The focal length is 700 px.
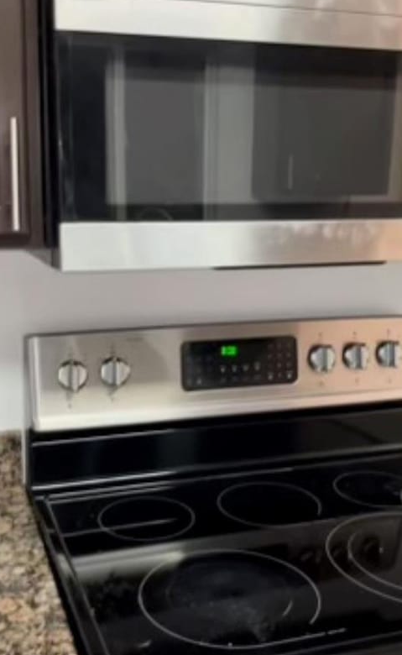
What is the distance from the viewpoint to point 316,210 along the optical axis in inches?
39.5

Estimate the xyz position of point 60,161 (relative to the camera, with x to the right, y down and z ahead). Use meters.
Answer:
(-0.18, -0.21, 0.90)

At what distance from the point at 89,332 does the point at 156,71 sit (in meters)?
0.49

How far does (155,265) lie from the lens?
3.07ft

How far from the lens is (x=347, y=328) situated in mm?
1363

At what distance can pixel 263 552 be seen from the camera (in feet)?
3.51

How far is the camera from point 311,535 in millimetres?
1133

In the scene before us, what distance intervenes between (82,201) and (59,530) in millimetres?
534

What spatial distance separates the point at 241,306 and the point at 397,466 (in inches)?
17.4

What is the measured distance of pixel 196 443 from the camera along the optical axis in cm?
132

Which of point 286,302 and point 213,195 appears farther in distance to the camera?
point 286,302

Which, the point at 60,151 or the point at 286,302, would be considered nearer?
the point at 60,151

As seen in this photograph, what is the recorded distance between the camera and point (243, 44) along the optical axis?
0.93 metres

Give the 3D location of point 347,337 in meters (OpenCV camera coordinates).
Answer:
(0.28, 0.02, 1.37)

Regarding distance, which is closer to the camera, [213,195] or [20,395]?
[213,195]

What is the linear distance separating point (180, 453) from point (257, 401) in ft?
0.56

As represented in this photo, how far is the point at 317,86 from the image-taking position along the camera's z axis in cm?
99

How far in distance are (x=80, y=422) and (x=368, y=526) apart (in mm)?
516

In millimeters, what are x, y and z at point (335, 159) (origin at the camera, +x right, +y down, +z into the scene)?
(193, -241, 1007)

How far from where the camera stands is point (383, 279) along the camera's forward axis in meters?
1.44

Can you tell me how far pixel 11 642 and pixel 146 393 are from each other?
1.66 feet
